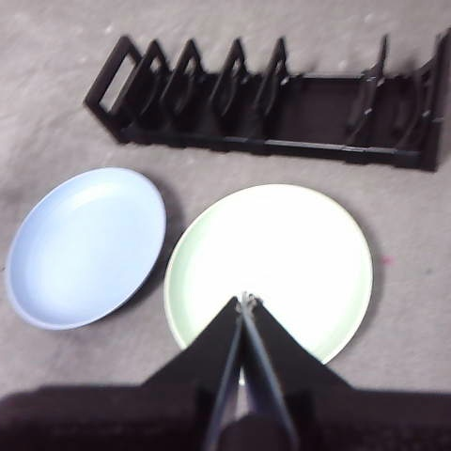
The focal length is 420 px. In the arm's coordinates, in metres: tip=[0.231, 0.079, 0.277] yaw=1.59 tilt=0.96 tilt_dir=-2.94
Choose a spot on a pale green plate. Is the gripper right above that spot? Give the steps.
Pale green plate: pixel (281, 243)
Going straight down, the gripper lands at: (326, 422)
Error right in the image ~ -0.030 m
Error up in the image ~ 0.168 m
Image right, in the arm's axes = (cos(yaw), sin(yaw)) = (cos(1.59), sin(1.59)) = (-0.019, 1.000)
Image up, in the arm's axes = (-sin(yaw), cos(yaw)) = (-1.000, -0.019)
Move = error right * image right + error up * image up = -0.030 * (-0.019, 1.000) + 0.168 * (-1.000, -0.019) = (-0.167, -0.033) m
New position = tip + move = (0.231, 0.079) + (-0.167, -0.033) = (0.064, 0.046) m
Length of the move = sqrt((-0.167)**2 + (-0.033)**2) = 0.170 m
Lined up (within 0.02 m)? 0.170 >= 0.02, so no
